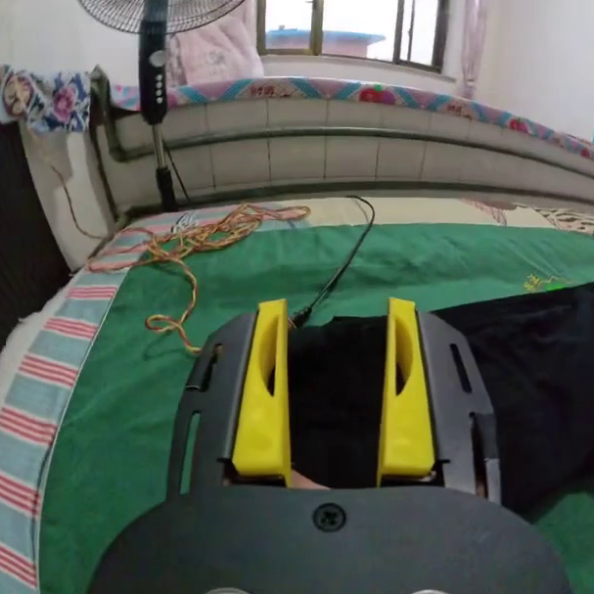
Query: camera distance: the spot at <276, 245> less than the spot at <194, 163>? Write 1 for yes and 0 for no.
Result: 1
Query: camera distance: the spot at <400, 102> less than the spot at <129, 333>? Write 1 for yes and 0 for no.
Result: 0
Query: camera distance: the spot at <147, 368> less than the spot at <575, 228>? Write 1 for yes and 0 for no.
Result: 1
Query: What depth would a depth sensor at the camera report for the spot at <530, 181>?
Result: Roughly 1242mm from the viewpoint.
